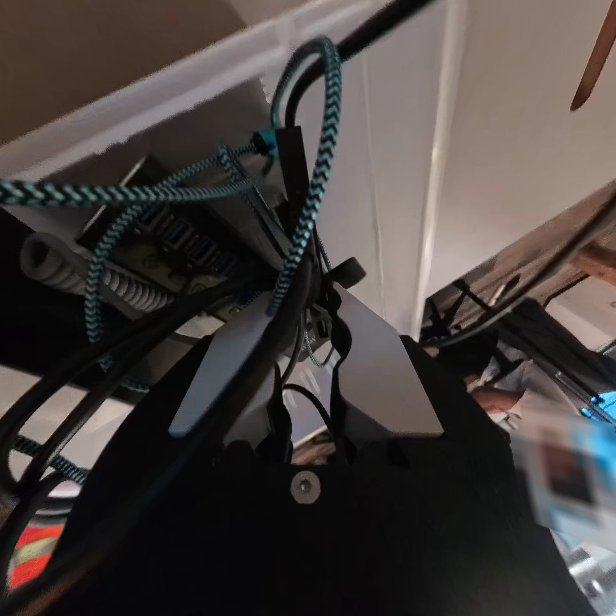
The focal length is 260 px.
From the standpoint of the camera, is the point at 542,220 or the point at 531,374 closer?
the point at 542,220

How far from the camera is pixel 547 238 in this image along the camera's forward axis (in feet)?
6.76

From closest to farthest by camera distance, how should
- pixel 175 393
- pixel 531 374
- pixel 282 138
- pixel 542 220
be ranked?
pixel 175 393 < pixel 282 138 < pixel 542 220 < pixel 531 374

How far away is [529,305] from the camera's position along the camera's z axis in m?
1.46

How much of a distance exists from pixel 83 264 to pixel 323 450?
14.348 feet

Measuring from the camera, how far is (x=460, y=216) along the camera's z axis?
26.0cm

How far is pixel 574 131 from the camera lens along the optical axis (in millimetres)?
243

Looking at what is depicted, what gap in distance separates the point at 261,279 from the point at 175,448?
0.09m

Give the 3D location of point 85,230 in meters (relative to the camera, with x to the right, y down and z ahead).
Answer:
(-0.091, -0.032, 0.106)

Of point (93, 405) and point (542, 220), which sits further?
point (542, 220)

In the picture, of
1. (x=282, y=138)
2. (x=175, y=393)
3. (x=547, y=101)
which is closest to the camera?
(x=175, y=393)

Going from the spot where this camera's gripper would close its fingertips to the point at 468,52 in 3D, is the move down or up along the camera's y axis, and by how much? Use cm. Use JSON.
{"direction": "up", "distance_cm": 13.9}

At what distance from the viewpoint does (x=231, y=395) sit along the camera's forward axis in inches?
2.85

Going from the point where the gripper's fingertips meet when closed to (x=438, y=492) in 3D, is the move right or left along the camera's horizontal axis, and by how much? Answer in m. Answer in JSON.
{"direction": "right", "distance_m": 0.025}

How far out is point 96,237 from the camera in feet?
0.35

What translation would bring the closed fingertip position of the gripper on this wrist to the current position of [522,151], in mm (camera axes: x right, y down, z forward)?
(193, -127, 78)

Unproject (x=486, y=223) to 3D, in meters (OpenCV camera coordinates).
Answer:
(0.199, -0.094, 0.288)

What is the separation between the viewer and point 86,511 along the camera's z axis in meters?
0.05

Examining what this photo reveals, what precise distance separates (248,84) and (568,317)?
174.76 inches

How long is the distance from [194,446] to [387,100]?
0.20 meters

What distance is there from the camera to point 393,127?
168 millimetres

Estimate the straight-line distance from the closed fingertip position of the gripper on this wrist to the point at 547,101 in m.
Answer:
0.25

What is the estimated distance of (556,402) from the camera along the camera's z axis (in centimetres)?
126.0

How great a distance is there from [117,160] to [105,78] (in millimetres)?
30

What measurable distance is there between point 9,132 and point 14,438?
11.5cm

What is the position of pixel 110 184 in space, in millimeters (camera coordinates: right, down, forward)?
(-96, -60, 126)

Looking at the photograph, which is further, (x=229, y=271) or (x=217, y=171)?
(x=229, y=271)
